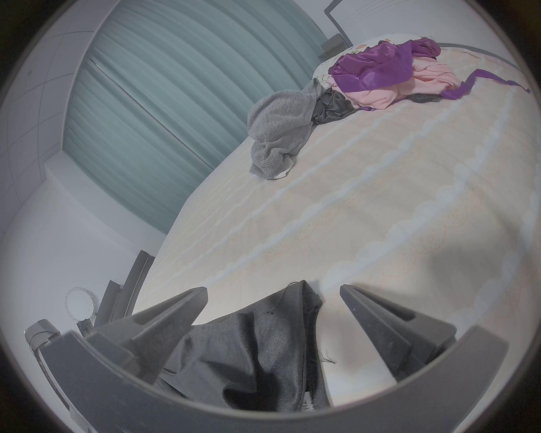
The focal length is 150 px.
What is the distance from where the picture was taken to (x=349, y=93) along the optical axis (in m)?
0.21

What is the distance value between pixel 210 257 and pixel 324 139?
1.031 ft

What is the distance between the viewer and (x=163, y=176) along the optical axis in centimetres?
155.6

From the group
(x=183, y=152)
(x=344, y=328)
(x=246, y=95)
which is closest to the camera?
(x=344, y=328)

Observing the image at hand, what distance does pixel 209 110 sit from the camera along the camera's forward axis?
1.14 meters

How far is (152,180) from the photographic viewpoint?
5.177 feet

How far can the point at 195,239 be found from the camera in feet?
1.32

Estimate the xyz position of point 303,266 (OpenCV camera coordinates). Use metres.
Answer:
(0.032, 0.048, 0.132)

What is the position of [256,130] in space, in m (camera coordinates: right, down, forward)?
(-0.027, -0.175, 0.273)

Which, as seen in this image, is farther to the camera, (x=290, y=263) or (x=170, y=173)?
(x=170, y=173)

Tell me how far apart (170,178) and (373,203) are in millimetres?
2050

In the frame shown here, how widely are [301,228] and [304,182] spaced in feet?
0.27

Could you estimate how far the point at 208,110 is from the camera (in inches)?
44.69

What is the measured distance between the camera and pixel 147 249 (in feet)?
6.08

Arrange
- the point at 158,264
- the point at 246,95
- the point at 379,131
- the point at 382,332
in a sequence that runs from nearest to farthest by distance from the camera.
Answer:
the point at 382,332
the point at 379,131
the point at 158,264
the point at 246,95

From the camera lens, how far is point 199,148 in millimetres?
1387

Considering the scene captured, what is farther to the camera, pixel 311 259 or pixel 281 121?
pixel 281 121

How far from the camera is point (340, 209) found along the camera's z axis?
0.458 ft

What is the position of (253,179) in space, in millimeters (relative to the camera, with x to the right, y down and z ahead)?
(-40, -88, 350)

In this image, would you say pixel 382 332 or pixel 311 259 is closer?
pixel 382 332

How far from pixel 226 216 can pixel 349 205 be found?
266 millimetres

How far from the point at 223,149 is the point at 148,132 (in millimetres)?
911

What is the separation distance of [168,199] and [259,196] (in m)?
2.11
